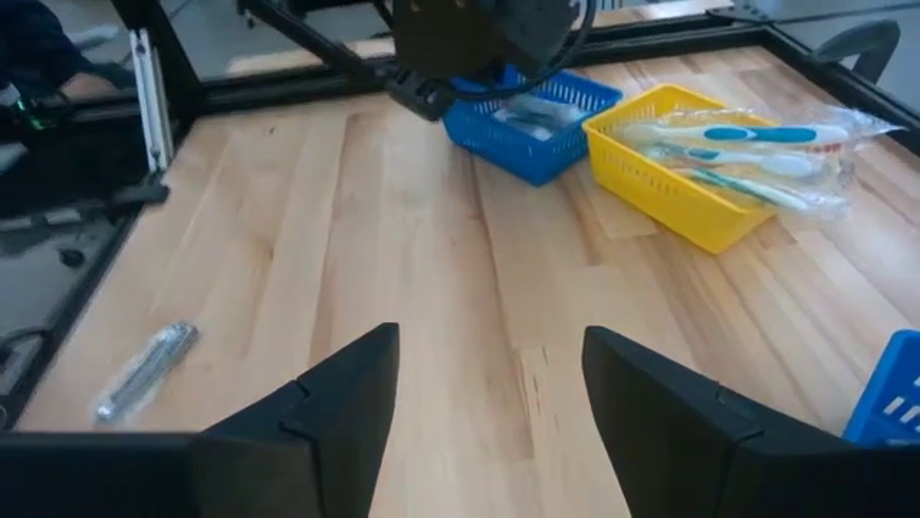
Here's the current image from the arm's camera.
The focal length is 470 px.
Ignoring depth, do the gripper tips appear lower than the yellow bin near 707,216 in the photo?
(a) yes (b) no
a

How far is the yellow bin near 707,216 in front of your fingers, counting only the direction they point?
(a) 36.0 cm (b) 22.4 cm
b

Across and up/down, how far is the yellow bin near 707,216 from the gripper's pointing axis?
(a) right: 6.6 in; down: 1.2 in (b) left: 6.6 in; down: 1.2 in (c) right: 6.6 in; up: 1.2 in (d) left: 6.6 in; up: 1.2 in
a

